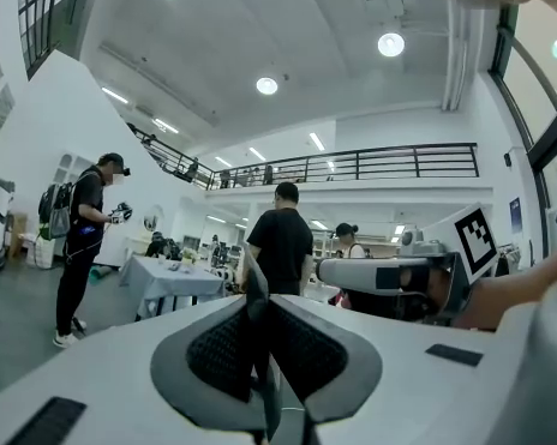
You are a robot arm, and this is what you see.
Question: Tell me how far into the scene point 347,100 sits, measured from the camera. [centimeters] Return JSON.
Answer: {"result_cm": 445}

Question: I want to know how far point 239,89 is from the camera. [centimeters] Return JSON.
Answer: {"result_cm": 505}

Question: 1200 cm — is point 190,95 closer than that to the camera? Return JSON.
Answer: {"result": true}

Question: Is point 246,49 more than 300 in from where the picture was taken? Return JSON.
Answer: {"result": false}

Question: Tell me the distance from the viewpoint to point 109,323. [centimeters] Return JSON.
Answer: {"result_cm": 139}

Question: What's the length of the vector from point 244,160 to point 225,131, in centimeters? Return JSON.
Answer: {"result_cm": 209}

